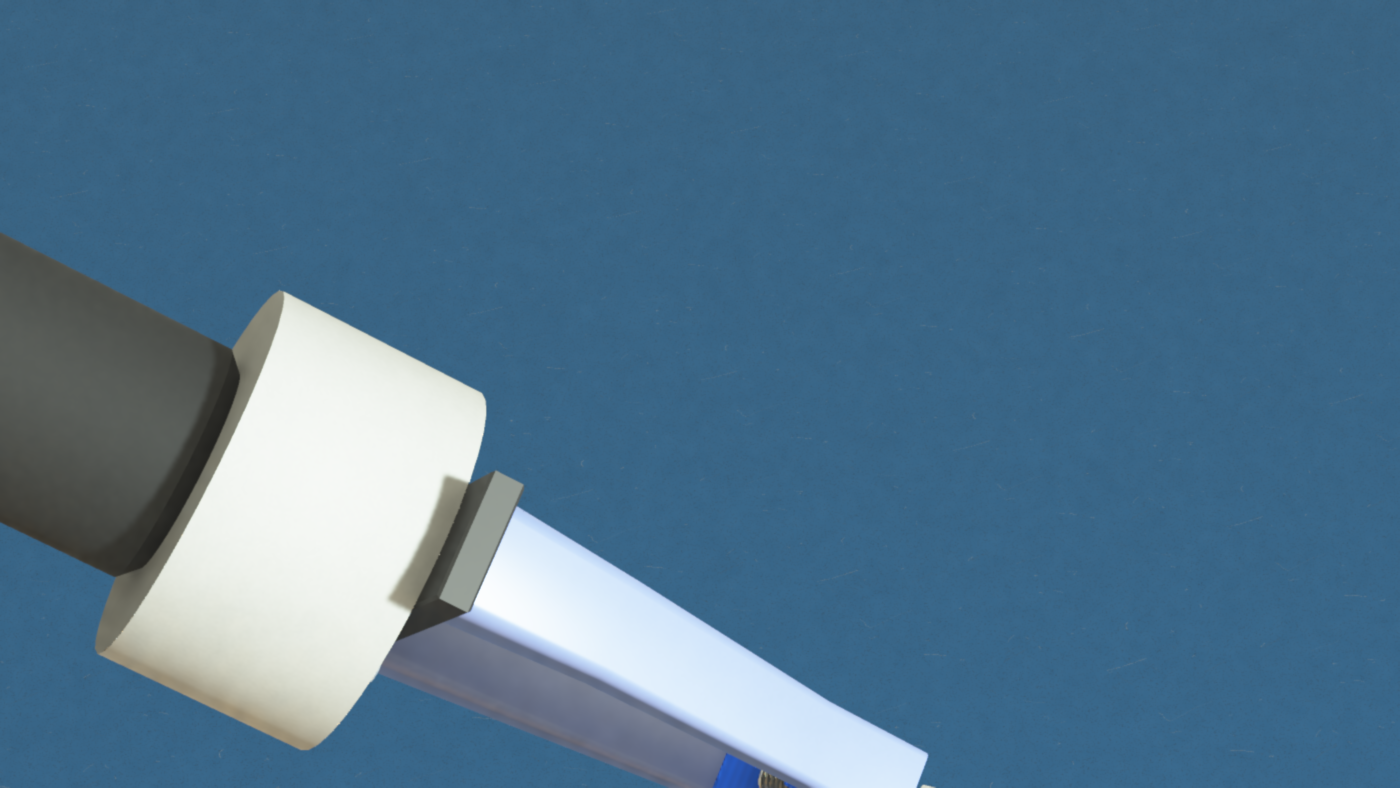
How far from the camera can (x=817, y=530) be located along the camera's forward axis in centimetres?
260.5

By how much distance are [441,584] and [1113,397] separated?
238.3 centimetres

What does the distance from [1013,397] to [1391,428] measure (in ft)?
1.119

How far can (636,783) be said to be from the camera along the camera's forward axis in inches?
89.69

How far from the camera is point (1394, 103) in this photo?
344.6 centimetres

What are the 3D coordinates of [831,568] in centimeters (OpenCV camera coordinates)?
(10.9, 14.5, 255.1)

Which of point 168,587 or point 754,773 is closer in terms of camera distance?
point 168,587

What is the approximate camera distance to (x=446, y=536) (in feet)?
1.604

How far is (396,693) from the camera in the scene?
2379 millimetres

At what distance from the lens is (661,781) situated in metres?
0.554

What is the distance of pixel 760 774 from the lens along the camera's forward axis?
1.808 feet

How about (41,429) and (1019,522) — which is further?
(1019,522)

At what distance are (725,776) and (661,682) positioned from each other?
0.194ft

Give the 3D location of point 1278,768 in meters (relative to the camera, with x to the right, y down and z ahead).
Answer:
(0.434, 0.281, 2.306)

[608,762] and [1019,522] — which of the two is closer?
[608,762]

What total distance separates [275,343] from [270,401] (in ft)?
0.037

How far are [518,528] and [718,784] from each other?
0.279 feet

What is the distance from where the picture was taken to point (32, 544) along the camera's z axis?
2.567m

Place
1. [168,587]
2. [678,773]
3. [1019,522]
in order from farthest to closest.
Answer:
1. [1019,522]
2. [678,773]
3. [168,587]

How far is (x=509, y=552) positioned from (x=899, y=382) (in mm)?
2364

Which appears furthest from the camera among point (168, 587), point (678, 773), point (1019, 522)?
point (1019, 522)

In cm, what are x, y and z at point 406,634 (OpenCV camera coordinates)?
(-4.8, 4.0, 50.7)

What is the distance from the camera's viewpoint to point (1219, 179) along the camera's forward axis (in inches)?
128.21
